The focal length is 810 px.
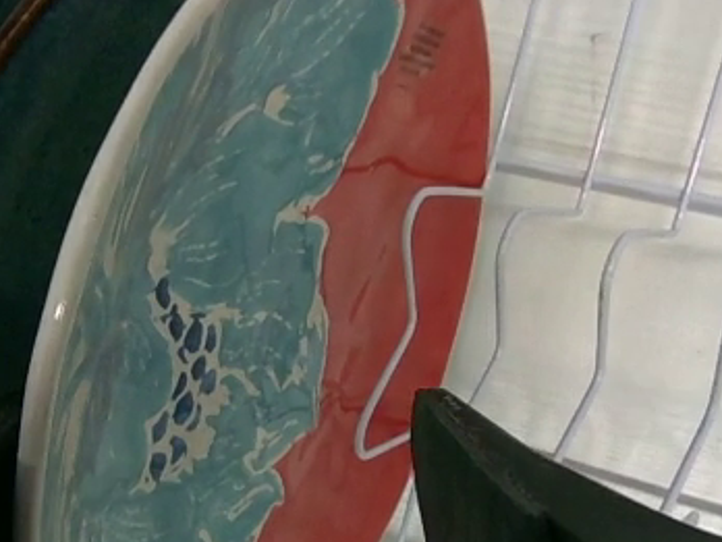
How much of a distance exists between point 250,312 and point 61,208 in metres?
0.057

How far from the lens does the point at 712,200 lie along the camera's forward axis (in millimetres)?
286

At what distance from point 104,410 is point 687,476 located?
0.230 meters

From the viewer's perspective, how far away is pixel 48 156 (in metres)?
0.130

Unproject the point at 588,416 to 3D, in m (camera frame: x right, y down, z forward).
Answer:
(0.081, 0.053, 0.301)

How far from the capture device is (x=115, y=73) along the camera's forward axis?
0.138 meters

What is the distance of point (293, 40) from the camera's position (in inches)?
6.18

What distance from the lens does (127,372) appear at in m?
0.139

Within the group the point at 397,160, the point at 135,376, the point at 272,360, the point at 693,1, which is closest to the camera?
the point at 135,376

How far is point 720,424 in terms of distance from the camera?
289 millimetres

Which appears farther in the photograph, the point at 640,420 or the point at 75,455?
the point at 640,420

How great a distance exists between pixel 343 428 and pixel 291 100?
0.102 meters

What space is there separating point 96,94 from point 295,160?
0.181 feet

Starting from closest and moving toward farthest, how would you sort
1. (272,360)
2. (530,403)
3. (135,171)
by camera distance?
(135,171), (272,360), (530,403)

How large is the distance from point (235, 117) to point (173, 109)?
0.091 ft

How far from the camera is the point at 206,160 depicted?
14.5 cm

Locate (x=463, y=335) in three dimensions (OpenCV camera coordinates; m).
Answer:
(0.038, 0.024, 0.311)

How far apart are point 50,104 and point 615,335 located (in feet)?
0.732

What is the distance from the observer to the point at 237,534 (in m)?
0.190

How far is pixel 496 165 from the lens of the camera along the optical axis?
0.999ft

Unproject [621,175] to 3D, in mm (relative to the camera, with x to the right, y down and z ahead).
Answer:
(88, -32, 293)

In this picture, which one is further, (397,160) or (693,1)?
(693,1)

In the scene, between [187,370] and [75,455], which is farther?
[187,370]
